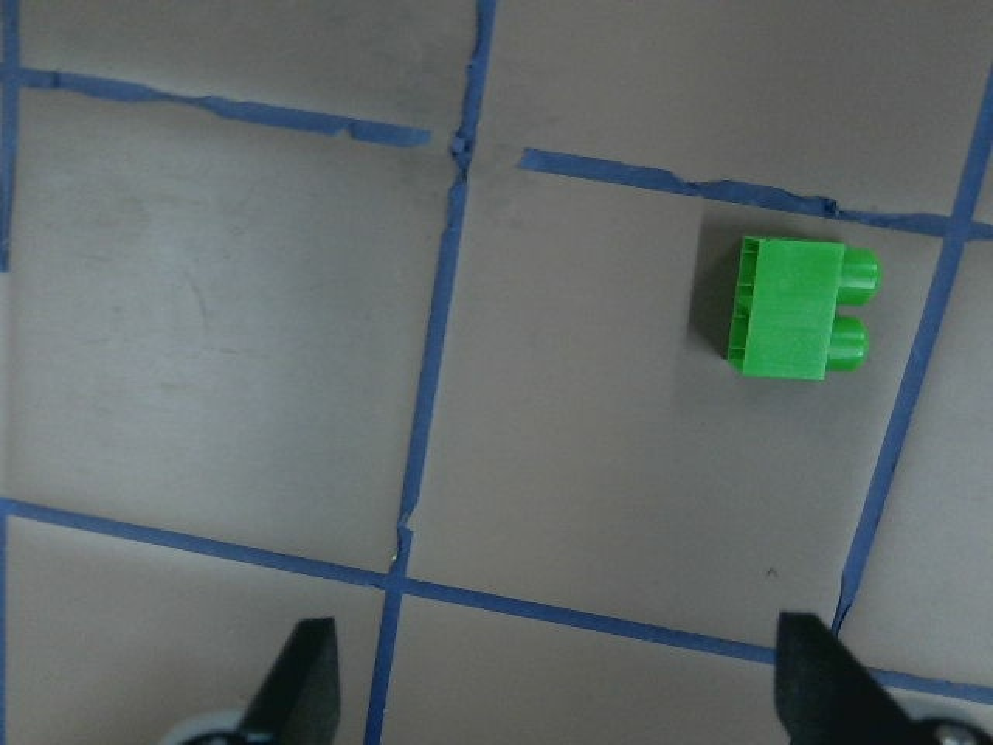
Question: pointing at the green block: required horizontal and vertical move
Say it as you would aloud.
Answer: right twelve centimetres; up six centimetres

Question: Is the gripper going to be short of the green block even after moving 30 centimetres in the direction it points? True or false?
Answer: false

